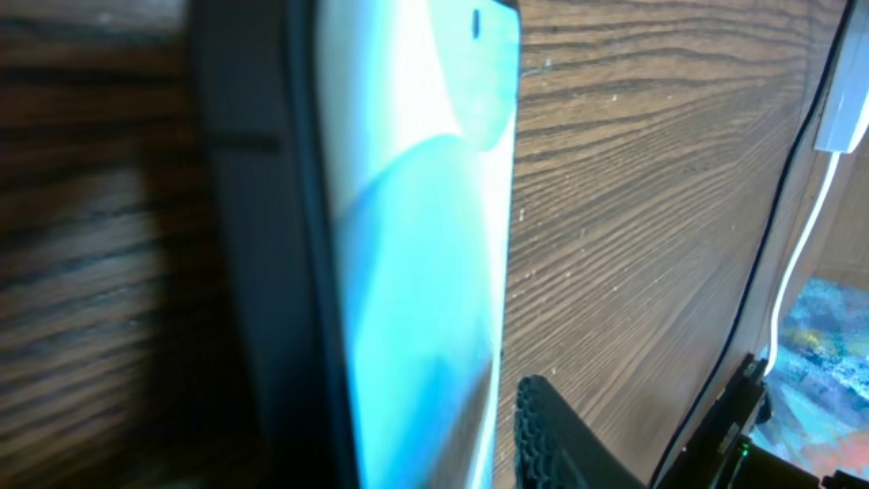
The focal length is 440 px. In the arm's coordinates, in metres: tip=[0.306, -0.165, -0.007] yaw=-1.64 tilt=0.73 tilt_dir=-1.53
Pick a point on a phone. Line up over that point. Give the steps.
Phone: at (357, 90)
Spot straight below the gripper: (431, 401)
Gap right in the image ≈ -0.013 m
Gap up in the image ≈ 0.063 m
Image right, in the arm's axes = (cos(yaw), sin(yaw)) = (cos(-1.64), sin(-1.64)) = (-0.069, -0.998)
Image up, in the arm's axes = (-sin(yaw), cos(yaw)) = (0.998, -0.069)
Move = gap right · image right + gap up · image up = -0.013 · (-0.069, -0.998) + 0.063 · (0.998, -0.069) = (0.064, 0.009) m
New position = tip + move = (0.306, -0.165) + (0.064, 0.009) = (0.370, -0.156) m
Distance to move = √(0.064² + 0.009²) = 0.065 m
Lined up before moving (within 0.02 m)? 0.065 ≥ 0.02, so no
